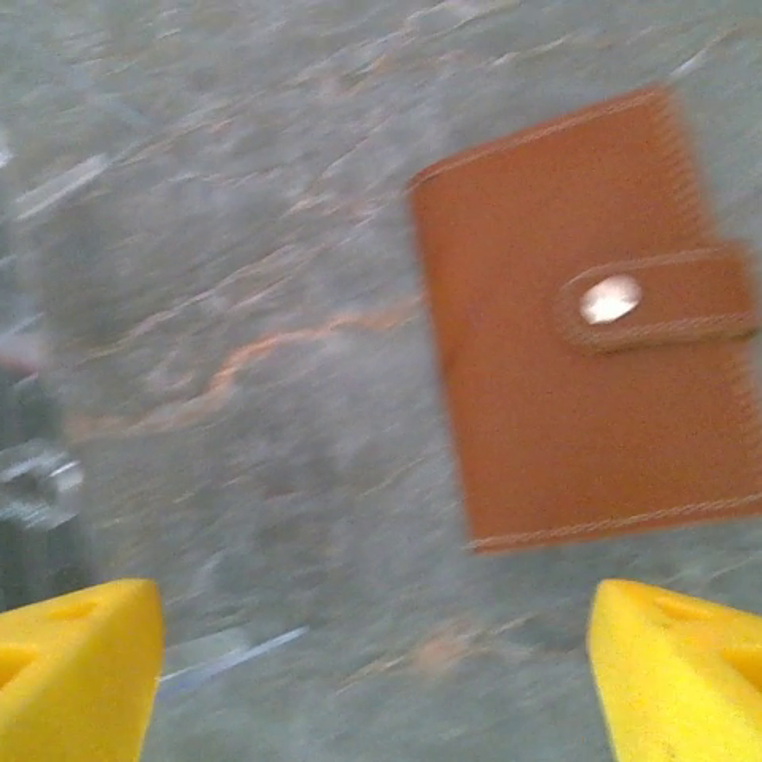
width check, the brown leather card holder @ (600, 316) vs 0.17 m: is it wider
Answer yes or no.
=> No
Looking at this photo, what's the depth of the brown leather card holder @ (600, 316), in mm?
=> 145 mm
